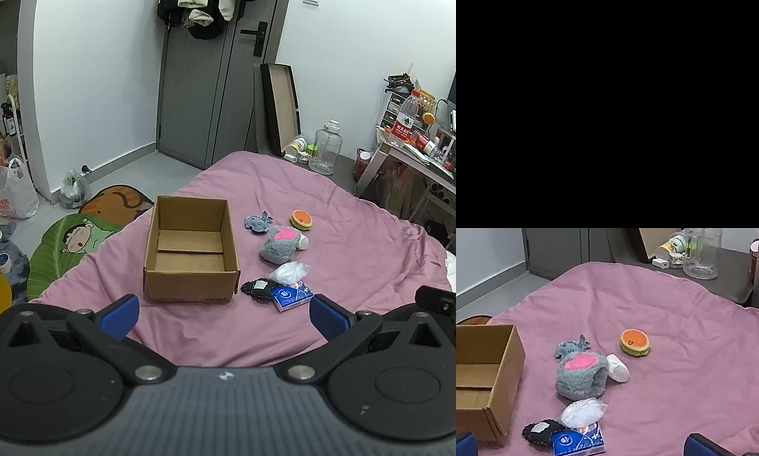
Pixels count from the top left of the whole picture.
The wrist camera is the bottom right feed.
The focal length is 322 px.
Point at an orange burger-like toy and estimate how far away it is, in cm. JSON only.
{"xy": [635, 342], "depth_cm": 63.2}
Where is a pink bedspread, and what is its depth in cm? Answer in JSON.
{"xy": [721, 383], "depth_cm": 54.7}
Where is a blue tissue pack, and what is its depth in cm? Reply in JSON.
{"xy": [579, 442], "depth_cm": 45.2}
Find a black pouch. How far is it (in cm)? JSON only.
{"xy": [540, 433], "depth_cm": 47.8}
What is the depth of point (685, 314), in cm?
72.9
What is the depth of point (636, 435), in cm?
47.6
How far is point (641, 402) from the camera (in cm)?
53.2
